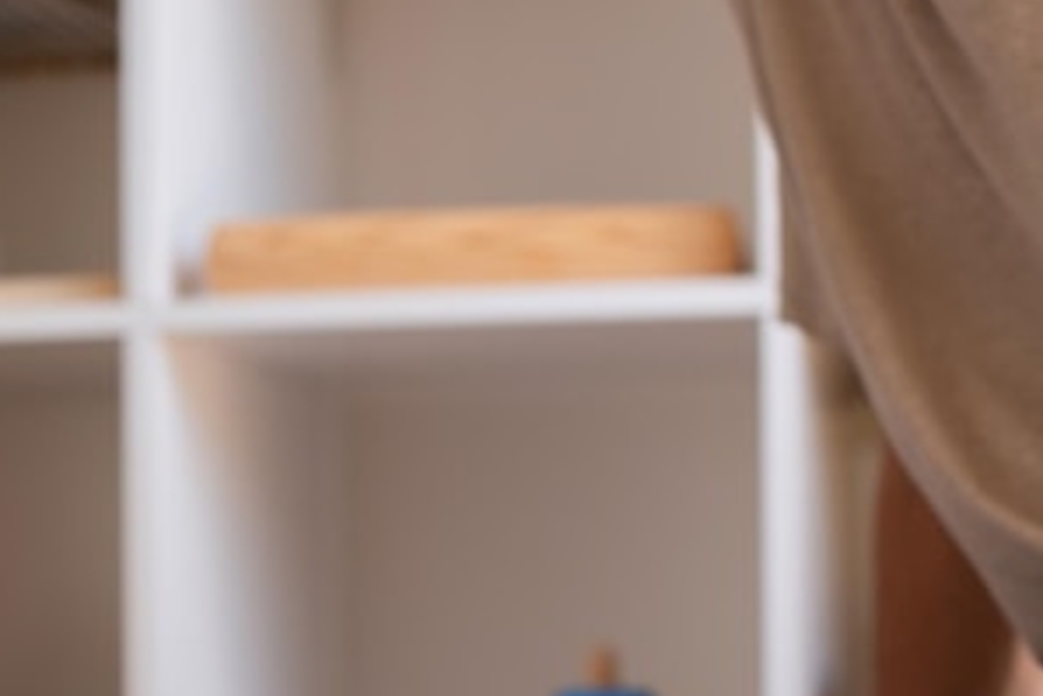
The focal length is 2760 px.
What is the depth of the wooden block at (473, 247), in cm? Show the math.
Endpoints: (205, 254), (741, 237)
Physical size: about 34.0 cm
Size in the image = sqrt((741 - 205)^2 + (254 - 237)^2) = 536 px
Distance = focal length * physical size / size in the image = 2760 * 34.0 / 536 = 175.1 cm
